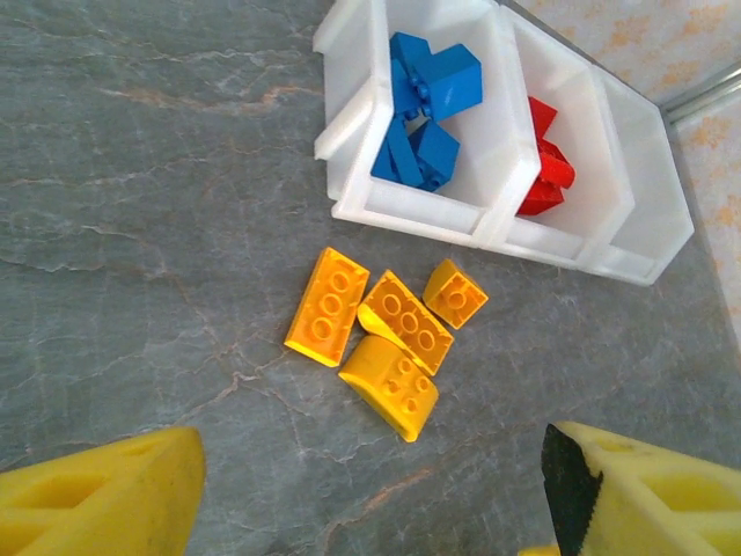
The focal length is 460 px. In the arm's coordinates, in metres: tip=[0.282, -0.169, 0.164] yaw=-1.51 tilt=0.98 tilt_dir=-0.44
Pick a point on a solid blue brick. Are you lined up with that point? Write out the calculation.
Solid blue brick: at (446, 78)
Spot straight below the gripper: (184, 450)
Error right in the image ~ 0.121 m
Error up in the image ~ 0.233 m
Image right, in the arm's axes = (cos(yaw), sin(yaw)) = (cos(-1.51), sin(-1.51)) = (0.061, -0.998)
Image up, in the arm's axes = (-sin(yaw), cos(yaw)) = (0.998, 0.061)
Move = error right * image right + error up * image up = 0.121 * (0.061, -0.998) + 0.233 * (0.998, 0.061) = (0.240, -0.107) m
Goal = tip + move = (0.282, -0.169) + (0.240, -0.107) = (0.522, -0.276) m
Length of the move = sqrt(0.240**2 + (-0.107)**2) = 0.263 m
Lined up (within 0.02 m)? 0.263 >= 0.02, so no
